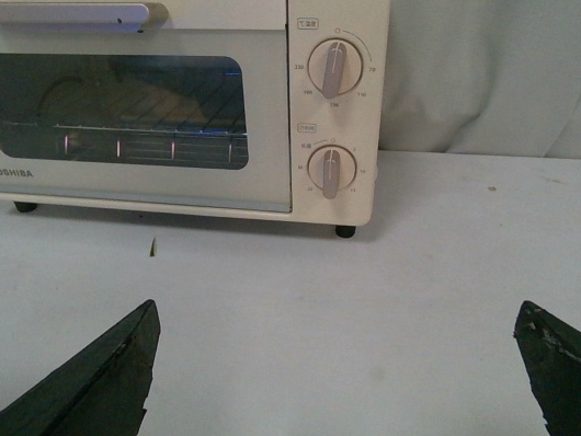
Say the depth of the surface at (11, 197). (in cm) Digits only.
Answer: 39.6
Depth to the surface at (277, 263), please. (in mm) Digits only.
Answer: 365
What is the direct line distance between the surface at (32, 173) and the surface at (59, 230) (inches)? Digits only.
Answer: 2.2
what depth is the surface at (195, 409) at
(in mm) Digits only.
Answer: 250
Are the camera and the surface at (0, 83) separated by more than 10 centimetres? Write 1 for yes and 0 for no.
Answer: 1
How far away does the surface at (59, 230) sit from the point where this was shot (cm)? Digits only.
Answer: 40.7
